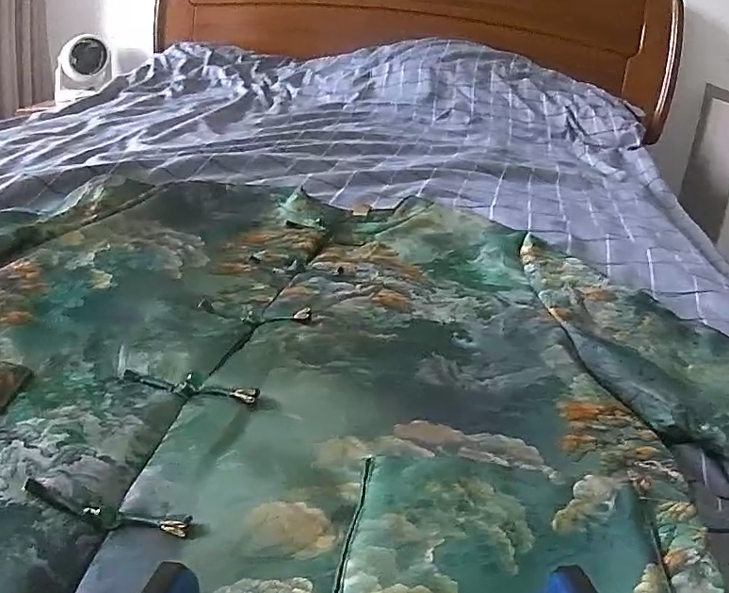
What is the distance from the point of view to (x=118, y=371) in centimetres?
32.2

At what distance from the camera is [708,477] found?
12.48 inches

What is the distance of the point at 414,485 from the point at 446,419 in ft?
0.224

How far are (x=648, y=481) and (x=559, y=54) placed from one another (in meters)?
1.844

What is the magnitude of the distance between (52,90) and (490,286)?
2619mm

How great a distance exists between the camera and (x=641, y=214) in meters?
0.920

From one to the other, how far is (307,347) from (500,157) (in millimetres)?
867

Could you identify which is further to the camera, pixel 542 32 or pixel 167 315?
pixel 542 32

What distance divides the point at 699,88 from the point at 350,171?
1.685 meters

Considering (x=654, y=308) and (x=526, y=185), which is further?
(x=526, y=185)

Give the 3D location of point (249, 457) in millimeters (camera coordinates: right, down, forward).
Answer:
(-55, 75, 264)

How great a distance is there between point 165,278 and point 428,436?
0.843 feet

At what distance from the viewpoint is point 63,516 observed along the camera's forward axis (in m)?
0.222

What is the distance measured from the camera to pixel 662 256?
675 millimetres

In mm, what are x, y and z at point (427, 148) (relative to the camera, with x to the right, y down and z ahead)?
(120, -293, 1109)

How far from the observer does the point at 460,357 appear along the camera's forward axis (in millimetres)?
381

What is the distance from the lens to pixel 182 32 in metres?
1.983

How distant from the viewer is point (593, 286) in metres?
0.503

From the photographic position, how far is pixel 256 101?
1.466m

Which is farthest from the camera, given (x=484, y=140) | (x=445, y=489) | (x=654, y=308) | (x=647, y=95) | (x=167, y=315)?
(x=647, y=95)

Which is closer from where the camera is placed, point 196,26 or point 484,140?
point 484,140

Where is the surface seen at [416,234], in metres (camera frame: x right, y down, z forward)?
(0.052, -0.063, 0.581)

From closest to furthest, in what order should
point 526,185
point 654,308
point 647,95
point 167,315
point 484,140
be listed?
point 167,315, point 654,308, point 526,185, point 484,140, point 647,95
